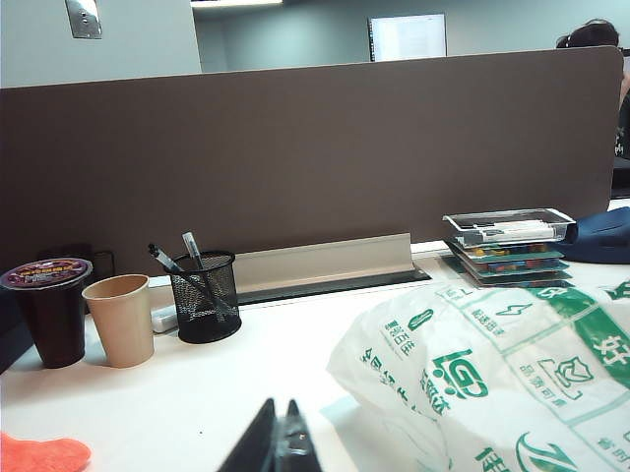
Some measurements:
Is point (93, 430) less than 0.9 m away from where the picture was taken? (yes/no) yes
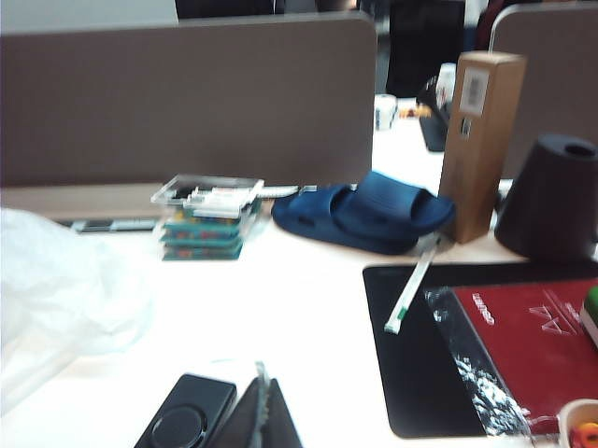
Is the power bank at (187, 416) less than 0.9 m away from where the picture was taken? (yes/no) yes
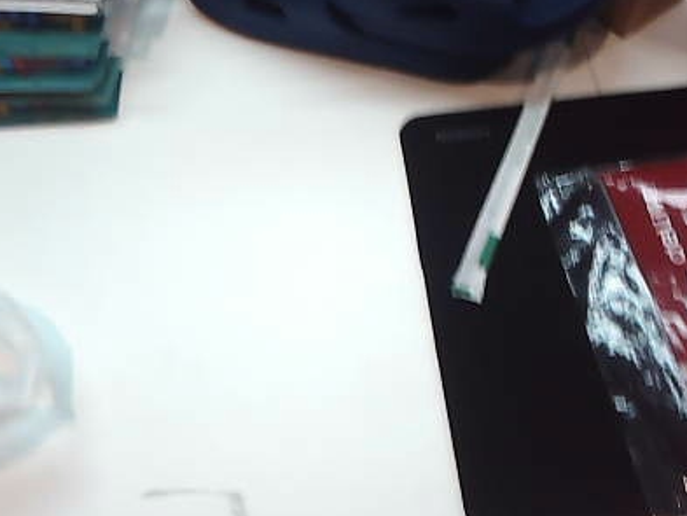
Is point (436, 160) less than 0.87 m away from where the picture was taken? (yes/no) yes
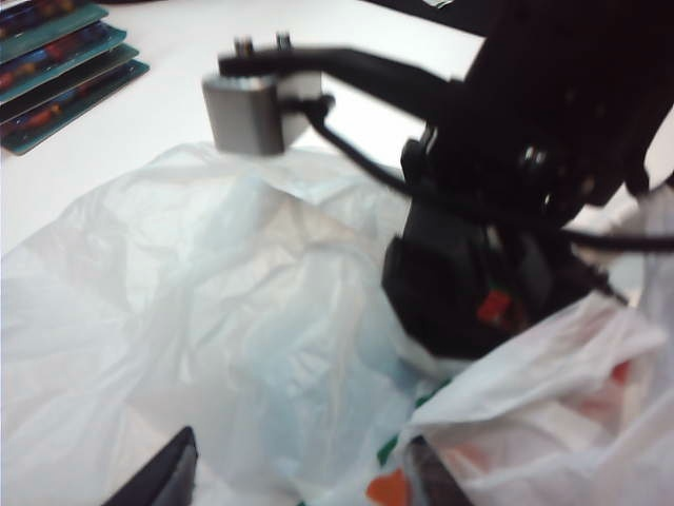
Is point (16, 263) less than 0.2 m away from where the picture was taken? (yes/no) no
